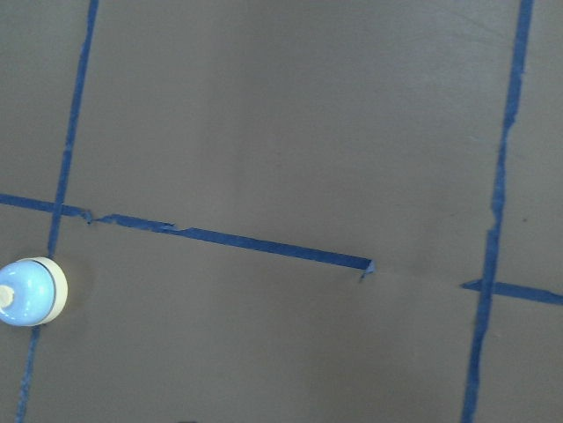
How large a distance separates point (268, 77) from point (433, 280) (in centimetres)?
22.1

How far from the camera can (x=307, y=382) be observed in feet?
1.104

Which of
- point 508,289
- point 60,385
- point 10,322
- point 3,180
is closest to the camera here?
point 508,289

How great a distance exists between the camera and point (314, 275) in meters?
0.341

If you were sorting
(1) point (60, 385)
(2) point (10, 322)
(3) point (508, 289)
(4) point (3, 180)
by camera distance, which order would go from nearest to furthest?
(3) point (508, 289) < (2) point (10, 322) < (1) point (60, 385) < (4) point (3, 180)

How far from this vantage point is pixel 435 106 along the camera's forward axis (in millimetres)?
333

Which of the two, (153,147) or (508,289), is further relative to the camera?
(153,147)

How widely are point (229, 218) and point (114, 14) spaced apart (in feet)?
0.759

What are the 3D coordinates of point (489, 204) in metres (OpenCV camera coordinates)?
(0.163, -0.005, 0.321)

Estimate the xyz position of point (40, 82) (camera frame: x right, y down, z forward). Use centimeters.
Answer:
(-23.9, -12.6, 40.2)

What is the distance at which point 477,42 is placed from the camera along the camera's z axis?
331mm

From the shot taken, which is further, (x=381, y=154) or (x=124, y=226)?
(x=124, y=226)

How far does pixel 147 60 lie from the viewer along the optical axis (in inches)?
15.09

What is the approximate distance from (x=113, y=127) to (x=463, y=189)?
0.315 meters

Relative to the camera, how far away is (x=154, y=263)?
0.367 metres

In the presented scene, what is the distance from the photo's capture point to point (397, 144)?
33.7 centimetres

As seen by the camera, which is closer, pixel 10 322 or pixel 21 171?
pixel 10 322

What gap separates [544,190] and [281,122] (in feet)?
0.710

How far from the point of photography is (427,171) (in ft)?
1.085

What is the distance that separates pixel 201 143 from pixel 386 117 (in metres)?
0.164

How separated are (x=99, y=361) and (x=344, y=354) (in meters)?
0.221

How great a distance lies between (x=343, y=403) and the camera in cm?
33.0

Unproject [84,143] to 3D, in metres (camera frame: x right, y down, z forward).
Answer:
(-0.190, -0.064, 0.388)
